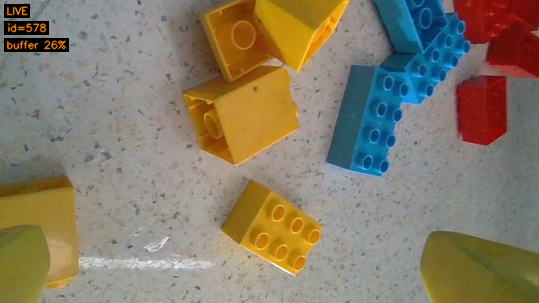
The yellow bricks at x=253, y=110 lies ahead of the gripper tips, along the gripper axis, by 79 millimetres.
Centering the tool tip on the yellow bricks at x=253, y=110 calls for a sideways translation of 8 millimetres right.
